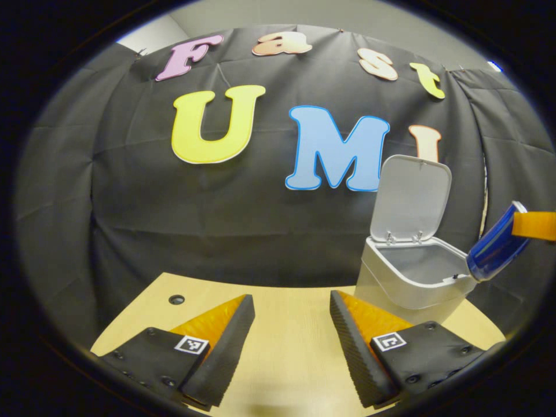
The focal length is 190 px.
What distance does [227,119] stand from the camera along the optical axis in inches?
22.60

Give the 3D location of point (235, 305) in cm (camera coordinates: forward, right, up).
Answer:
(12.0, -3.3, -8.3)

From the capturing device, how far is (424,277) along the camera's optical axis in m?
0.36

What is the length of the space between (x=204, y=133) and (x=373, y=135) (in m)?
0.62

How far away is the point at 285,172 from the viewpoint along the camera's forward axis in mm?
612

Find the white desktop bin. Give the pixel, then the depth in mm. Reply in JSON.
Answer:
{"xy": [410, 284], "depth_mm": 185}

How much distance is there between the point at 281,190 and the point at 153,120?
2.076 ft

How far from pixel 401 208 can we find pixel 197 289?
68.4 cm

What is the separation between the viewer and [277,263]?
2.150ft

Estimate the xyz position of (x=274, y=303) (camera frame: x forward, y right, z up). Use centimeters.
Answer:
(51.5, -1.3, -33.8)

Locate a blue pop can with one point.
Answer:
(497,243)

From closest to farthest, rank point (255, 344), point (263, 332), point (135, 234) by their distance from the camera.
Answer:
point (255, 344) → point (263, 332) → point (135, 234)

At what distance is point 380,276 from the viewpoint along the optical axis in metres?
0.27

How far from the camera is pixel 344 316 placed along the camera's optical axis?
3.77 inches

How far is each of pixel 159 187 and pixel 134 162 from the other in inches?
7.52

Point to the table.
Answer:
(289, 359)

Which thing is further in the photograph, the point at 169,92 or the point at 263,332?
the point at 169,92

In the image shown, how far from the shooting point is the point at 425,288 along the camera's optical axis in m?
0.17

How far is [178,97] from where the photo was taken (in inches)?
21.26

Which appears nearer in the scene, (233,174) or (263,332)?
(263,332)
